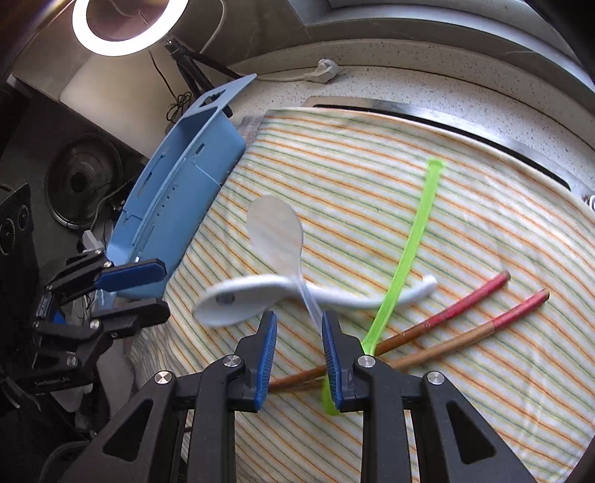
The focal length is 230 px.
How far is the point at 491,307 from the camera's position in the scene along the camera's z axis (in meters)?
0.09

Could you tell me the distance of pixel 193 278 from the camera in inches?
7.99

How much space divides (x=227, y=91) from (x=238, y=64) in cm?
26.6

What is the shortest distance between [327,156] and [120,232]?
34.8 cm

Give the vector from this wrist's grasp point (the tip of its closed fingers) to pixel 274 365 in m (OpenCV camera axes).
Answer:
(-0.018, 0.038, 0.017)

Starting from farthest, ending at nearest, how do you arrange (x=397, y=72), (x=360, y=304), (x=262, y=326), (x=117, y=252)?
(x=117, y=252), (x=397, y=72), (x=360, y=304), (x=262, y=326)

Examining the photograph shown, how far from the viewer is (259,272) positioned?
6.82 inches

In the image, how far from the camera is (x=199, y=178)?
0.739 feet

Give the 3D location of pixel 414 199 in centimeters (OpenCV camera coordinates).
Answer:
(7.6, -3.9, 13.4)

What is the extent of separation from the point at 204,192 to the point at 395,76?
294mm

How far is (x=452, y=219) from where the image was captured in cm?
11.9

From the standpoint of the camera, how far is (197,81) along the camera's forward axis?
0.29 meters

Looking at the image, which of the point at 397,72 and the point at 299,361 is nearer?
the point at 299,361

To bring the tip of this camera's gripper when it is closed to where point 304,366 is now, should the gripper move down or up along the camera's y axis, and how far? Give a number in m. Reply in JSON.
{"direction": "down", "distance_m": 0.033}

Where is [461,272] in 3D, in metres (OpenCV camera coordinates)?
(0.094, 0.009, 0.108)

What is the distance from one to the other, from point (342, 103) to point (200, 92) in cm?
30.7

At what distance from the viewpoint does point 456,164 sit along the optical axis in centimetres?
12.5

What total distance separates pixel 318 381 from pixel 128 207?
37.3cm

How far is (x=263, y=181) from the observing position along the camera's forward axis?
0.20 meters

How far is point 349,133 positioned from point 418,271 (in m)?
0.13

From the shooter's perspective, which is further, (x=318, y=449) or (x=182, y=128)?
(x=182, y=128)

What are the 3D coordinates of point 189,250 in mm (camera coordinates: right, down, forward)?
(-113, -8, 218)

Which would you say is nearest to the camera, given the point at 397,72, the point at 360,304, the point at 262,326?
the point at 262,326

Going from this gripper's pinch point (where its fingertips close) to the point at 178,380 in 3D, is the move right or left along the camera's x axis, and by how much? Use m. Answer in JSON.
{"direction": "left", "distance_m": 0.045}

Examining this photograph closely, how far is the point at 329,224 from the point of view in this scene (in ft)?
0.52

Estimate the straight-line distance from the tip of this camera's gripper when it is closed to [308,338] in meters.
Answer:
0.02

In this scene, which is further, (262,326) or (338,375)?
(262,326)
